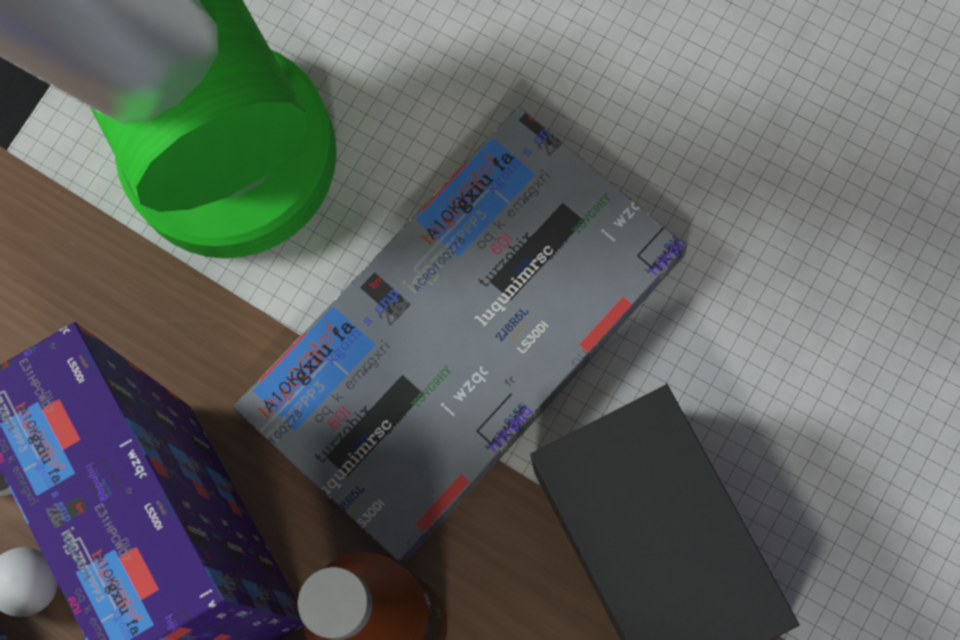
Along the camera's viewing axis, the bottle located at x=370, y=602 is 668 millimetres out.
From the viewpoint of this photo, the ball located at x=25, y=582 is 864 millimetres away.
The estimated distance from the ball located at x=25, y=582 to the box located at x=659, y=528 is 360 millimetres.
The distance of the bottle located at x=370, y=602 from pixel x=120, y=218 is about 385 millimetres.
Depth-wise, of the box located at x=659, y=528 and pixel x=120, y=218, the nearer is the box located at x=659, y=528.
Pixel x=541, y=309 has a depth from the camera of 897 millimetres.
In the comparison between pixel x=46, y=384 and pixel x=445, y=250, the closer to the camera is pixel x=46, y=384.
